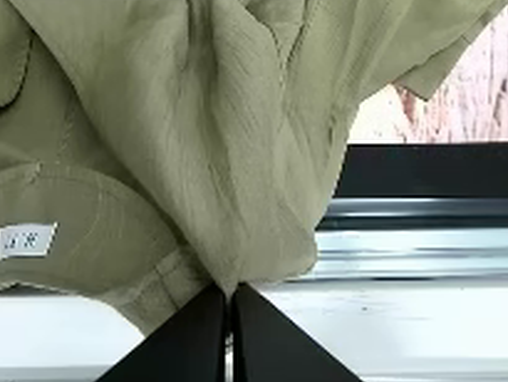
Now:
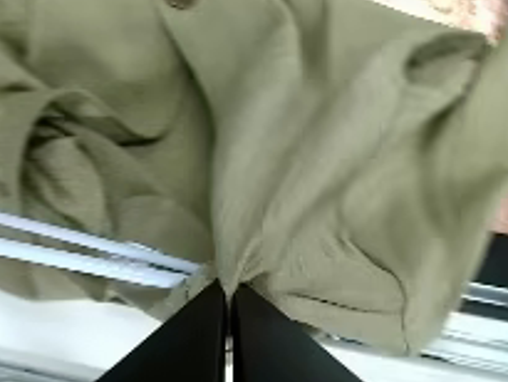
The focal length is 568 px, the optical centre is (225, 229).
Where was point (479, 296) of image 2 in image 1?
[379, 212]
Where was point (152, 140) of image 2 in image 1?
[0, 109]
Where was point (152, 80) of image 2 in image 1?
out of view
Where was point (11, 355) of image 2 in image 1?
out of view
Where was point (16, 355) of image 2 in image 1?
out of view
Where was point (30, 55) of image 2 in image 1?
out of view
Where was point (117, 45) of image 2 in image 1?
out of view
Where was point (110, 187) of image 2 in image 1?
out of view
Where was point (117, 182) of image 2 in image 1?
out of view
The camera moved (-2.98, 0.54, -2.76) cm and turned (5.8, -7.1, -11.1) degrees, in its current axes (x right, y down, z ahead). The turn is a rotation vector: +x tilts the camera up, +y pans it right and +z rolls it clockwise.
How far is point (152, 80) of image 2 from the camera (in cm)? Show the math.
Match in image 1: out of view, so can't triangulate
Estimated depth ≈ 42.0 cm
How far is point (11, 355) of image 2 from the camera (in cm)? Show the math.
Match in image 1: out of view, so can't triangulate
Estimated depth ≈ 50.8 cm
